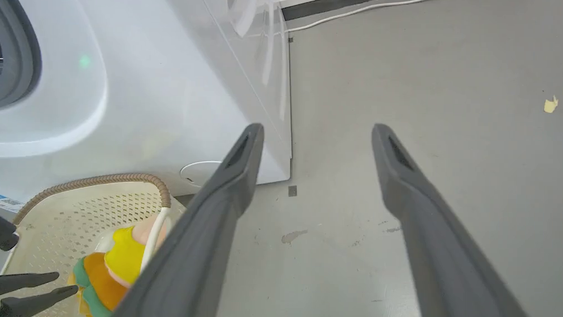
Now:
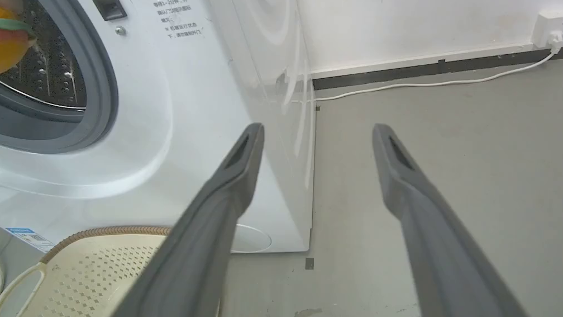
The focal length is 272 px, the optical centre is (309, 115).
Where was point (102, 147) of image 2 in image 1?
[36, 97]
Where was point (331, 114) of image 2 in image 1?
[306, 44]
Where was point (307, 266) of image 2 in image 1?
[290, 193]
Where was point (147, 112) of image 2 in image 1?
[71, 44]
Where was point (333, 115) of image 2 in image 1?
[309, 45]
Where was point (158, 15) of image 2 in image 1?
out of view
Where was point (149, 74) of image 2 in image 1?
out of view
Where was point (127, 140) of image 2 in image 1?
[62, 83]
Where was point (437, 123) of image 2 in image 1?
[415, 42]
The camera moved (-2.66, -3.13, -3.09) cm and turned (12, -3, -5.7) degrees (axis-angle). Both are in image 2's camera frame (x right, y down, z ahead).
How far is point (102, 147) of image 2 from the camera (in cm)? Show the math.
In image 1: (36, 97)
Lens distortion: too large to triangulate
Depth by eye ≈ 36.5 cm
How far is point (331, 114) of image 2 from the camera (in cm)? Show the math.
In image 1: (306, 44)
Lens distortion: small
With the camera's turn undone = (306, 44) rotated by (-12, 3, 5.7) degrees = (324, 103)
Parallax in y = 103 − 114 = -11 px
Pixels from centre = 103 − 115 = -12 px
Depth = (focal length × move down − pixels from centre × move ahead) / parallax = (272 × (-3.13) − (-12) × (-3.09)) / (-11) = (-851.36 − 37.08) / (-11) = -888.44 / (-11) = 80.8 cm
